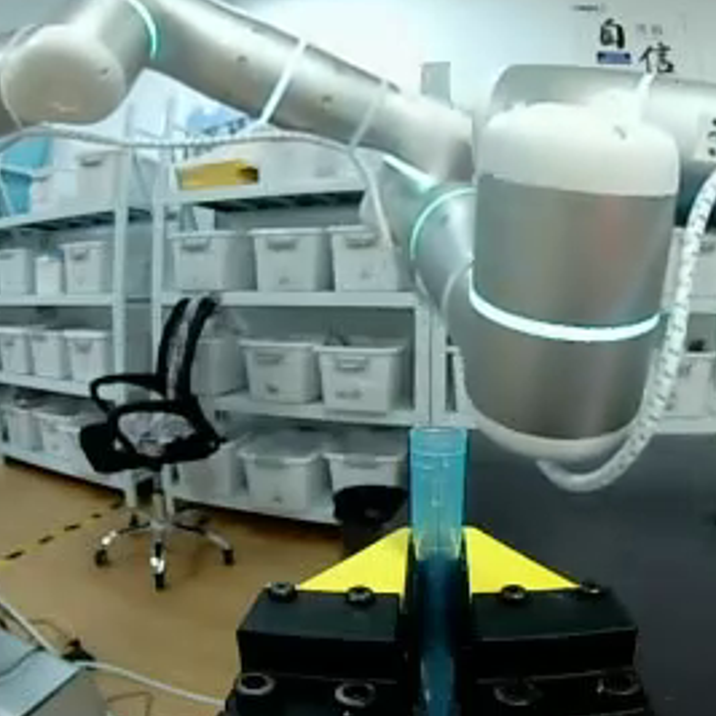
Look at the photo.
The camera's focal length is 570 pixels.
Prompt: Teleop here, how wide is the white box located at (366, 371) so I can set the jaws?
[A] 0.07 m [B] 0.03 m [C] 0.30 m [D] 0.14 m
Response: C

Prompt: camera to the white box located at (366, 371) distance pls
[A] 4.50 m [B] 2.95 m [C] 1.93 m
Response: C

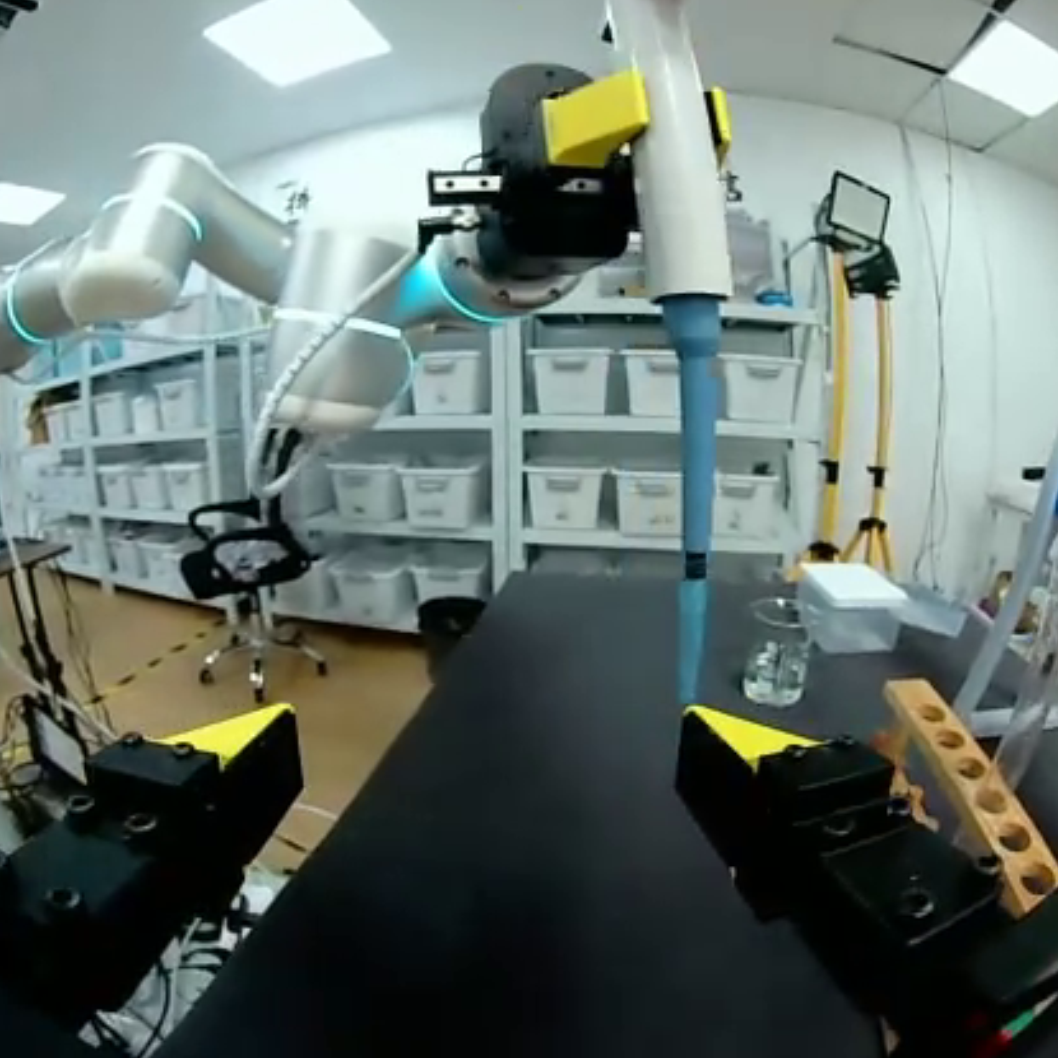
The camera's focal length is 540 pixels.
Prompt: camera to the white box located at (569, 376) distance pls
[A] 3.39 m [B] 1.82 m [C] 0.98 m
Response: B

